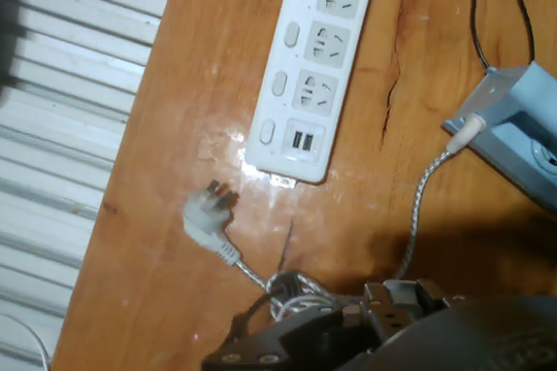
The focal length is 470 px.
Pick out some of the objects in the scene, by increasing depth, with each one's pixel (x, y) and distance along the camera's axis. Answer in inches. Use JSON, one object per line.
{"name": "white power plug", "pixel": [205, 213], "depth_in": 14.0}
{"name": "white power strip", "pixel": [309, 65], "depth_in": 14.3}

